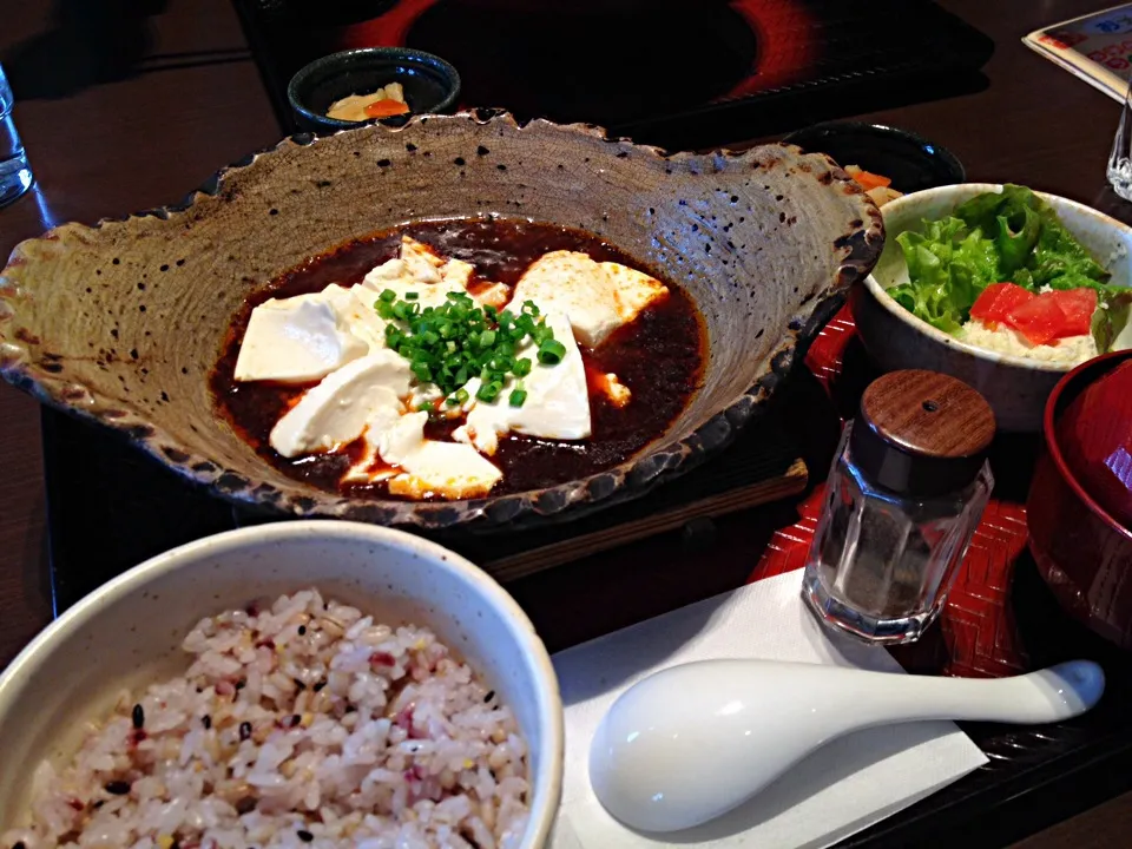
How far away from the viewer does the small black dish near (883, 152) sit? Answer: 573 mm.
the white ceramic spoon further than 190 mm from cam
Write 1 for yes and 0 for no. Answer: 1
What depth would a depth sensor at the camera report for the glass pepper shaker? Answer: 375 mm.
Is the distance from the camera to the point at (783, 577) smaller than the distance from the camera to the point at (657, 179)? Write 1 for yes and 0 for no. Answer: 1
Guess how far the wooden shaker lid near (921, 433) is from the lens. Answer: 348 mm.
Camera-to-point at (584, 652) range? Answer: 386 mm.
How far into the scene is the point at (847, 507), counting from the camera? Answer: 392 mm.
